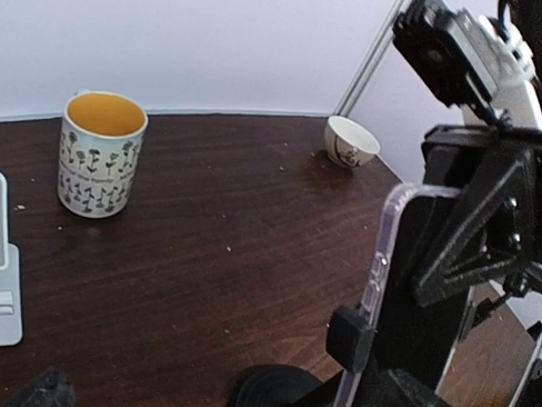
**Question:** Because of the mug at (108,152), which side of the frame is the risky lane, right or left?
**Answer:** Left

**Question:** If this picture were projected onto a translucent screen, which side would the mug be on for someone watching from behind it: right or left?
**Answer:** Right

